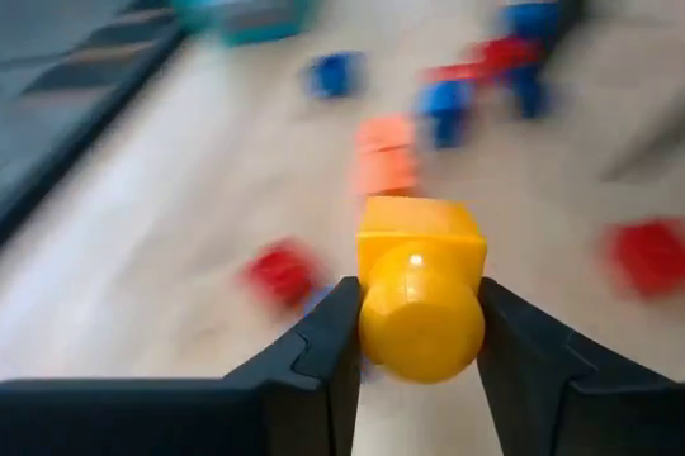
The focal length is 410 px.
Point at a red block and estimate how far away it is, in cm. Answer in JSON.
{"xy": [661, 260], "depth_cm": 17.8}
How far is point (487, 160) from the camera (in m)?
0.266
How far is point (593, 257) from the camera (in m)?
0.207
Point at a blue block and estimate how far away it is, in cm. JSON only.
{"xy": [520, 23], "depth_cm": 31.4}
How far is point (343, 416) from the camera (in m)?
0.077
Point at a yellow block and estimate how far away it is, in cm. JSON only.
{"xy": [419, 238], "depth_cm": 9.6}
